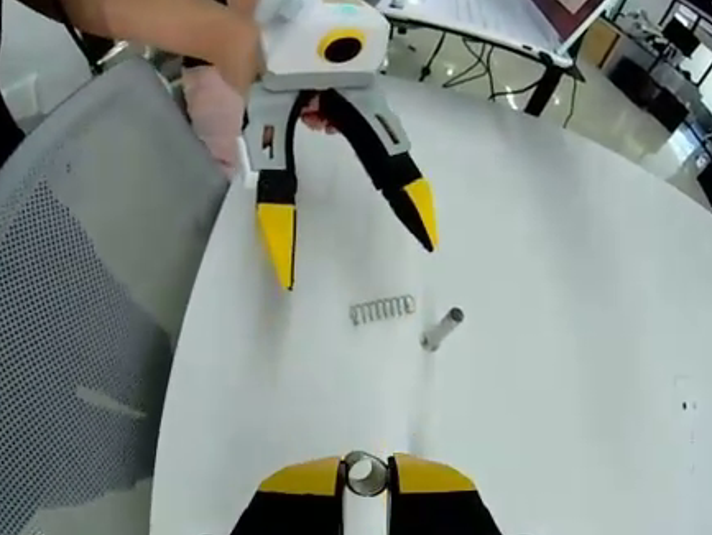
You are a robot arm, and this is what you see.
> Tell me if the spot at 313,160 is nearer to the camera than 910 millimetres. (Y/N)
Y
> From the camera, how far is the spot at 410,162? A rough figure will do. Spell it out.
Two hundred twenty-eight millimetres
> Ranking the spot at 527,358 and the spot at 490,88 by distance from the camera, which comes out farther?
The spot at 490,88
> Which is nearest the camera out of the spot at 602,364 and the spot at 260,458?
The spot at 260,458
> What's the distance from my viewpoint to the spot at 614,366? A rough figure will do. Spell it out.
Two hundred ninety millimetres
